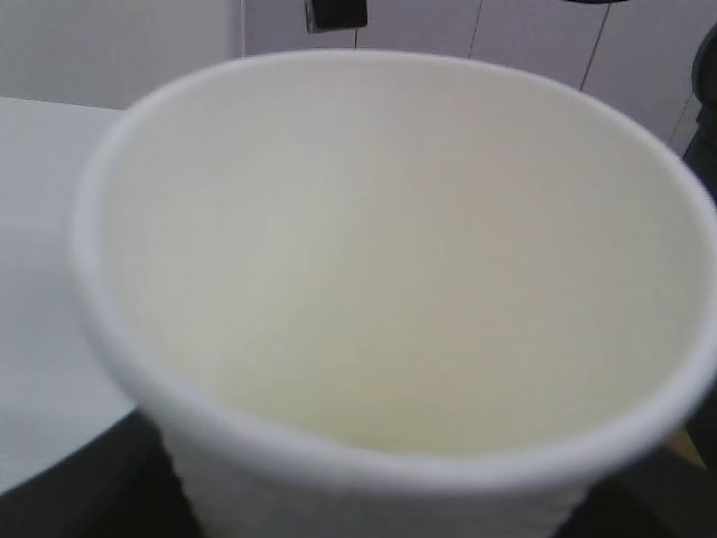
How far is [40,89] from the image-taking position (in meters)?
0.801

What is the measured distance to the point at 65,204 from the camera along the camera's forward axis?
1.271 feet

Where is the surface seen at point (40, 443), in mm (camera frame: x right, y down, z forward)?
(-134, 81, 234)

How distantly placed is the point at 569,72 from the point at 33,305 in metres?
1.625

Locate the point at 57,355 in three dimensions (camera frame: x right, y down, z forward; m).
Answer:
(-0.149, 0.052, 0.275)

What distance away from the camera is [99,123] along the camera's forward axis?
1.637ft

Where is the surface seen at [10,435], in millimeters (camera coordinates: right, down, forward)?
(-148, 78, 236)

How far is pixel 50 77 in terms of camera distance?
80.8cm

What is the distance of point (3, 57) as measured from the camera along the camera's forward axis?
0.744m

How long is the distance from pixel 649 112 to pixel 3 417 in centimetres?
177.0

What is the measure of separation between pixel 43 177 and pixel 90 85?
1.719 feet

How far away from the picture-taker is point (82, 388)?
26.1cm

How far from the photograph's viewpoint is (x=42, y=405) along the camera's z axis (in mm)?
250

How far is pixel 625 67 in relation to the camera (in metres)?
1.571

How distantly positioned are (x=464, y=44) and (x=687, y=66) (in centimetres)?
61.0

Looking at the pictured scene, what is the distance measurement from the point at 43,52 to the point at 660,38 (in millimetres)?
1488

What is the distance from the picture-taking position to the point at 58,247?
0.346 m
